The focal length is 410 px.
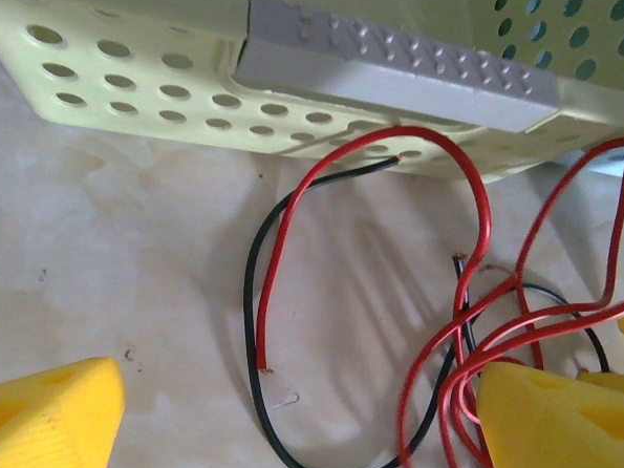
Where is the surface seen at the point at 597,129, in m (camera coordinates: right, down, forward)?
(0.089, -0.032, 0.130)

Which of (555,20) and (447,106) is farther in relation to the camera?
(555,20)

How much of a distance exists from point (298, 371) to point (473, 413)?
0.238 ft

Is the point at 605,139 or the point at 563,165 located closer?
the point at 605,139

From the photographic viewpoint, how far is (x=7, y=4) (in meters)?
0.075

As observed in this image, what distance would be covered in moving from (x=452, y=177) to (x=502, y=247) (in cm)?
4.2

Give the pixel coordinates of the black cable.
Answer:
(250, 291)

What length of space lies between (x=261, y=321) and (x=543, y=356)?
0.444ft

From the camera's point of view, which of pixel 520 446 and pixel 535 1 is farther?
pixel 535 1

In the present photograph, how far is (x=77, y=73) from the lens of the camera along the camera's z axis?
0.330ft

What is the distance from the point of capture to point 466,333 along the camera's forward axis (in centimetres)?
17.7

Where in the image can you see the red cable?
(479,201)

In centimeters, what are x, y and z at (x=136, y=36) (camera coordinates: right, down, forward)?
(-3.7, -4.2, 8.5)

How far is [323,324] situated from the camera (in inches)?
6.18

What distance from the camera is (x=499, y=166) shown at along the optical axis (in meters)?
0.174

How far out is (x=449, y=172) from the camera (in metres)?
0.183

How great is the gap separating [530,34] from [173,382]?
206 mm

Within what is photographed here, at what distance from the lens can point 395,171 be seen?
182 millimetres

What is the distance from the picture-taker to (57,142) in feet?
0.447
